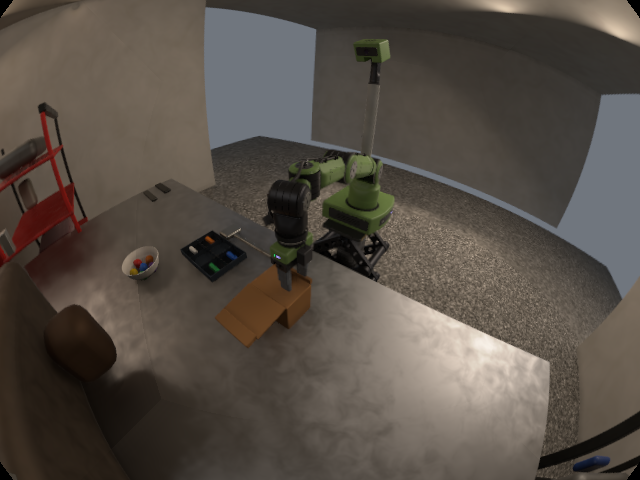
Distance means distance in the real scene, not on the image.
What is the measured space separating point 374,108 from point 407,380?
1.000 meters

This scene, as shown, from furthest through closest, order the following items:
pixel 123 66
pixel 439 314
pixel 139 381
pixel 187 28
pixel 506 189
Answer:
pixel 506 189 > pixel 187 28 > pixel 123 66 > pixel 439 314 > pixel 139 381

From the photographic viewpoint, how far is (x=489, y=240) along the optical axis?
2.436 meters

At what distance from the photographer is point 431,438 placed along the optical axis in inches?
13.76

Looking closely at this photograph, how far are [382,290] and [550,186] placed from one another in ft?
15.425

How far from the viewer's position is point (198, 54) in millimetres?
2011

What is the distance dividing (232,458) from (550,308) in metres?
2.872

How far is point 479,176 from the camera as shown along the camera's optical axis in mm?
3654

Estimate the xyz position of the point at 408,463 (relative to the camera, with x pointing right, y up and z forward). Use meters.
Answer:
(0.187, -0.471, 0.309)

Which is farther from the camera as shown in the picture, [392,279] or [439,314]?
[392,279]

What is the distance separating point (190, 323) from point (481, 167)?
4804 millimetres

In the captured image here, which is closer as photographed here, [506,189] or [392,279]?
[392,279]

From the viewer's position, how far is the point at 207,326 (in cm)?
57.1

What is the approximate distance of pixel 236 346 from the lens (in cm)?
53.5

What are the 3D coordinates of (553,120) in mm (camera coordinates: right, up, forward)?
(4034, 2064, 2208)

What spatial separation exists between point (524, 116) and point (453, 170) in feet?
6.051

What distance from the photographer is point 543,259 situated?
85.44 inches

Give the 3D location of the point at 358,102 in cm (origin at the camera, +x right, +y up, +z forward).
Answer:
(81.7, 291.7, 435.0)

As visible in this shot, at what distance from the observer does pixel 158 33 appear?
1442 millimetres

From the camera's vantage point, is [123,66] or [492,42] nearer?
[123,66]

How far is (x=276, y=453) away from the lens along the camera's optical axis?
33.3 cm

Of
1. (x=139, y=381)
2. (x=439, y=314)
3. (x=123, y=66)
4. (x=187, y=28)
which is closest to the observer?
(x=139, y=381)

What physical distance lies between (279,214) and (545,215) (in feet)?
16.967
